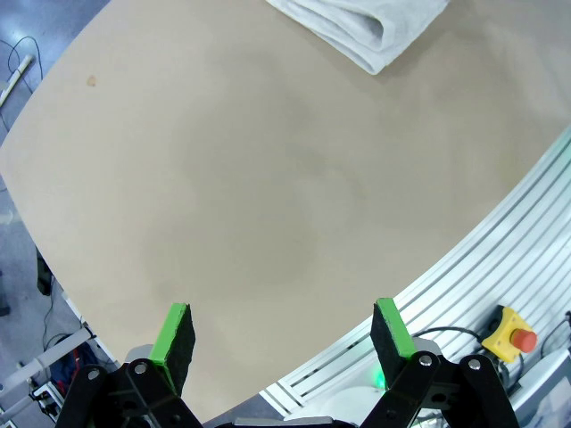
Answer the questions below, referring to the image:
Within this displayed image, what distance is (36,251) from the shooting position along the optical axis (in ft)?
4.51

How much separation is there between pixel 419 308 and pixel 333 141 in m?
0.33

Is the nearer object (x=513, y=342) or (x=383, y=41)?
(x=383, y=41)

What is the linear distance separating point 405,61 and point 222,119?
235 mm

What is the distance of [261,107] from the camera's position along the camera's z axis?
36.6cm

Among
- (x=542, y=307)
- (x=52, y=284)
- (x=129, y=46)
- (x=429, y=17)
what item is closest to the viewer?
(x=429, y=17)

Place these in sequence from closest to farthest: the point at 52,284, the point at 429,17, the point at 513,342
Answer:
the point at 429,17, the point at 513,342, the point at 52,284

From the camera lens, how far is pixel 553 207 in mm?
460

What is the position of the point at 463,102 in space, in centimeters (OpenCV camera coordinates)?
(22.1, -14.4, 34.1)

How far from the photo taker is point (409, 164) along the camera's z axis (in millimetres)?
355

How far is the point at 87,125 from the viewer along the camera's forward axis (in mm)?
391

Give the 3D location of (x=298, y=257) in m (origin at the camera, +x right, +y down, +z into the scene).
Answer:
(0.016, 0.045, 0.377)

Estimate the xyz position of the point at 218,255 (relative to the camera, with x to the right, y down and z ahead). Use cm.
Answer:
(-8.1, 4.4, 38.7)

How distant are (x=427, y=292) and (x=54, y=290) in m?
1.72

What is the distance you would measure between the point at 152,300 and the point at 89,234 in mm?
133

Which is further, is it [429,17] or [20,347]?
[20,347]

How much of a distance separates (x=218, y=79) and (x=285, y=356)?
35.7 cm

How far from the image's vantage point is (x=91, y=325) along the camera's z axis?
16.44 inches

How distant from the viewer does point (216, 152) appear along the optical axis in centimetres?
37.6

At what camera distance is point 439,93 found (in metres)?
0.34

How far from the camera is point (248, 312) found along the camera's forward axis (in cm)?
39.0

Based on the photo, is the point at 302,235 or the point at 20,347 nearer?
the point at 302,235

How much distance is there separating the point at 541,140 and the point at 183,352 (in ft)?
1.54
